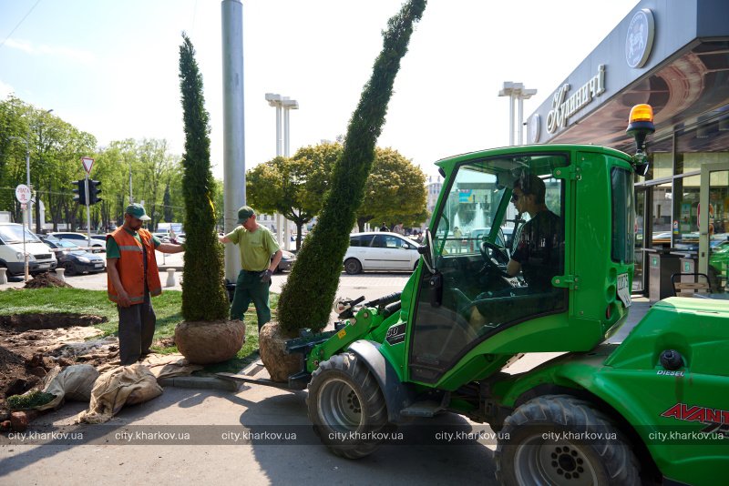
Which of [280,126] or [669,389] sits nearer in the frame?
[669,389]

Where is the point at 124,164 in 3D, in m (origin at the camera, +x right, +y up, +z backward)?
(-27.00, 8.86, -54.78)

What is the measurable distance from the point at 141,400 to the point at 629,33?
25.5ft

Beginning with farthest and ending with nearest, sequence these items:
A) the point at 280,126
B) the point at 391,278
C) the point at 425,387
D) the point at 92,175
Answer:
the point at 92,175, the point at 280,126, the point at 391,278, the point at 425,387

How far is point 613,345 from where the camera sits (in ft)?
10.00

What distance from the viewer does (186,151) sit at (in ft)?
18.3

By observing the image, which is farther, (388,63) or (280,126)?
(280,126)

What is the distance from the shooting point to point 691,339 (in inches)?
94.4

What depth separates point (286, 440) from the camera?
4.04 metres

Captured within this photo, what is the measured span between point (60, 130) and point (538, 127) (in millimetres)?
40244

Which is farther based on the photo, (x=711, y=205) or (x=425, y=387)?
(x=711, y=205)

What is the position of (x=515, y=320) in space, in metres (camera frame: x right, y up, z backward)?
(0.93, -0.48, -2.99)

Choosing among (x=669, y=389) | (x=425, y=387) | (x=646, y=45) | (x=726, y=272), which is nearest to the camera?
(x=669, y=389)

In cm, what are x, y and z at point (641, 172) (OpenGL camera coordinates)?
(181, 46, -318)

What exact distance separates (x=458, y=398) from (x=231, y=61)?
263 inches

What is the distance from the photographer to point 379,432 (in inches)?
137

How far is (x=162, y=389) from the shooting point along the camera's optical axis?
17.1ft

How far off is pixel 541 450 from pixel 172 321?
699 cm

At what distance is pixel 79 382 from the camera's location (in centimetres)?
478

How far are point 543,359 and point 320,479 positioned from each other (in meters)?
3.92

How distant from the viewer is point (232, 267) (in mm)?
8336

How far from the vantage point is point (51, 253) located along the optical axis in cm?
1759

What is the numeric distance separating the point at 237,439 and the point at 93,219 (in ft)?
236
